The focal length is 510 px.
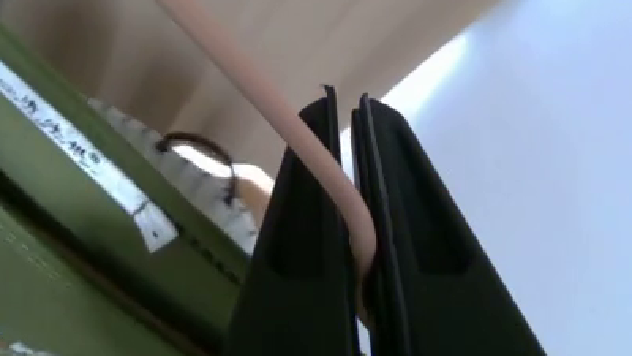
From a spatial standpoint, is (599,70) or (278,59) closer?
(599,70)

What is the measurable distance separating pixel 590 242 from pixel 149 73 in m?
0.851

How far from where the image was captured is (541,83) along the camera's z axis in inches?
33.14

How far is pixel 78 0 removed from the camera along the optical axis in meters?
0.857

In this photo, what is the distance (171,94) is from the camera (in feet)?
3.661

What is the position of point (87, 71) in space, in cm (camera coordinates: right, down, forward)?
(-46.2, -21.4, 102.5)

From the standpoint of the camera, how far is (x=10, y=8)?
860 millimetres

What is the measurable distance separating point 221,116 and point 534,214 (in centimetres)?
71.0

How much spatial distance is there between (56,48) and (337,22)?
534 mm

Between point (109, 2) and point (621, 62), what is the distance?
822 mm

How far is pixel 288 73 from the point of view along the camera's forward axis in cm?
109.2

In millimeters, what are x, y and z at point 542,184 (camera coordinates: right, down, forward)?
(361, 9, 833)

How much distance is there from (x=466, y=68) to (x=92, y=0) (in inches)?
26.83

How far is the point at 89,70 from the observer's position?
1020 mm

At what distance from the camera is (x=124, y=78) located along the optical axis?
1.056m

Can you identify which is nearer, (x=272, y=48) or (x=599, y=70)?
(x=599, y=70)

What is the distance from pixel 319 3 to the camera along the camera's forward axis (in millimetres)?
922

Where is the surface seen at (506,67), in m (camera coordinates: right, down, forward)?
(0.332, -0.194, 0.895)

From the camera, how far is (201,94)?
3.691ft

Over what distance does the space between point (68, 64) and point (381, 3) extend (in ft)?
2.032
